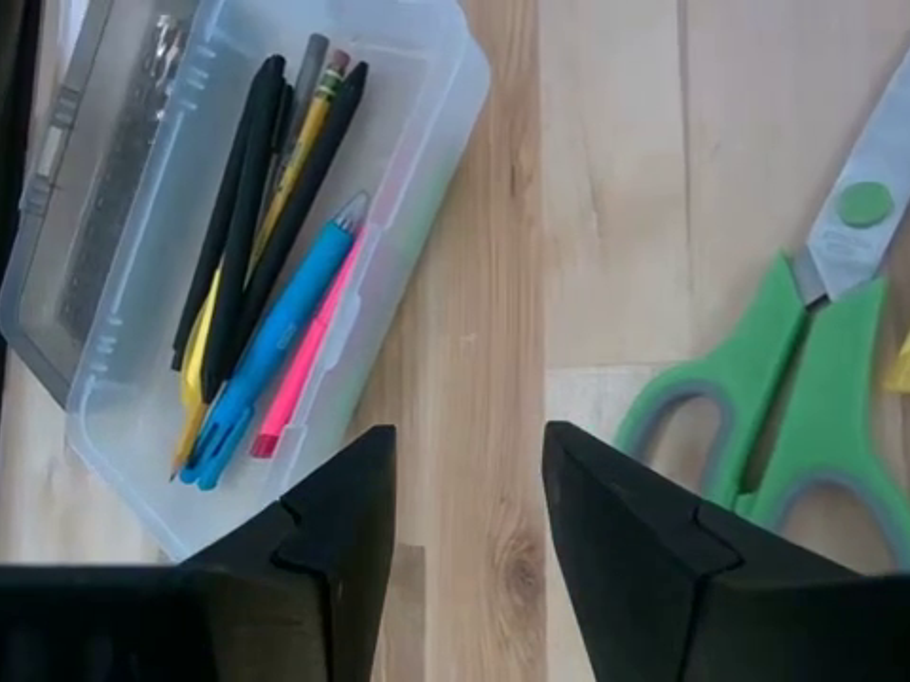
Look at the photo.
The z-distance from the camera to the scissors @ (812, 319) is 14.8 centimeters.
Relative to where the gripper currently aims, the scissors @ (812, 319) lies 8.5 centimeters right and 1.1 centimeters up.
